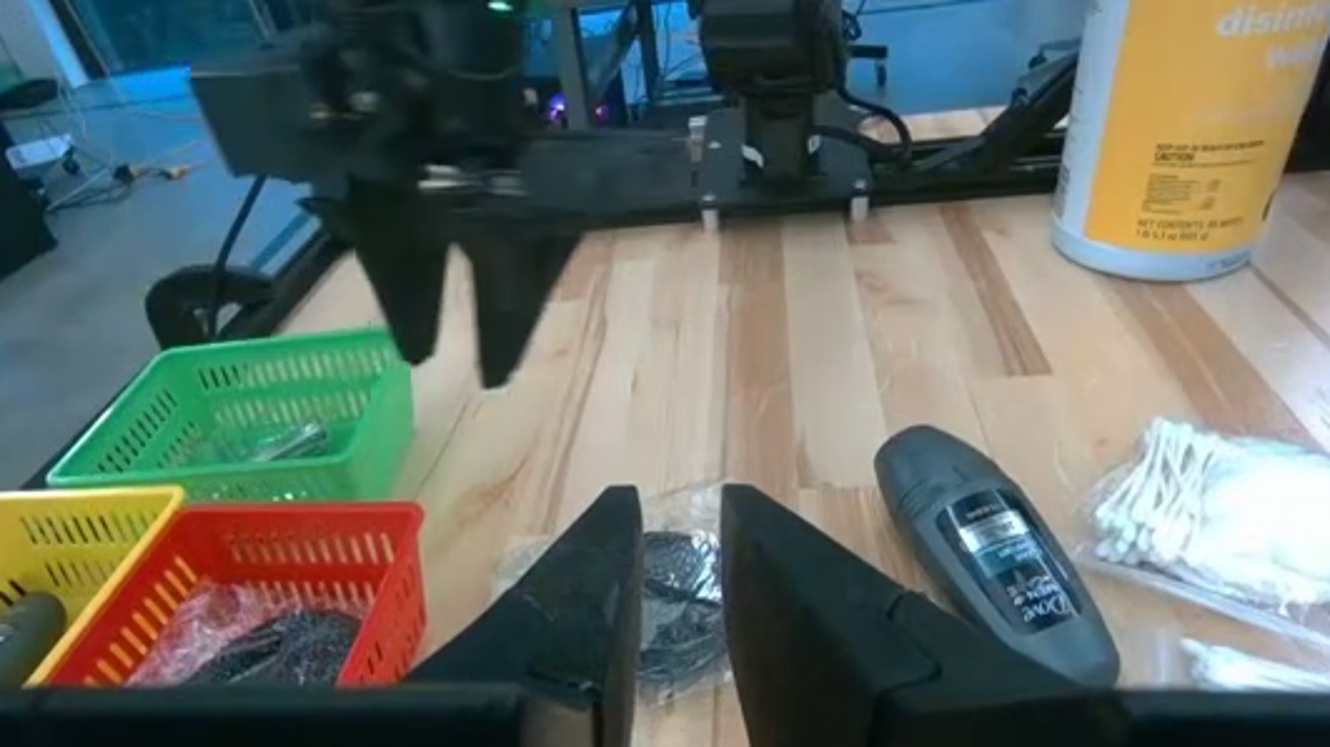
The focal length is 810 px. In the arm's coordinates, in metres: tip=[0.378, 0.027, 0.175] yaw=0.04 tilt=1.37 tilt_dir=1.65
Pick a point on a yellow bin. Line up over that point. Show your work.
Yellow bin: at (46, 542)
Where the gripper would land: below the image
Error right in the image ≈ -0.298 m
Error up in the image ≈ 0.188 m
Image right, in the arm's axes = (cos(yaw), sin(yaw)) = (cos(0.04), sin(0.04)) = (0.999, 0.040)
Image up, in the arm's axes = (-sin(yaw), cos(yaw)) = (-0.040, 0.999)
Move = error right × image right + error up × image up = -0.298 × (0.999, 0.040) + 0.188 × (-0.040, 0.999) = (-0.305, 0.176) m
Goal = tip + move = (0.378, 0.027) + (-0.305, 0.176) = (0.073, 0.203) m
Length of the move = √((-0.305)² + 0.176²) = 0.352 m
Lined up before the move (within 0.02 m)? 0.352 ≥ 0.02, so no
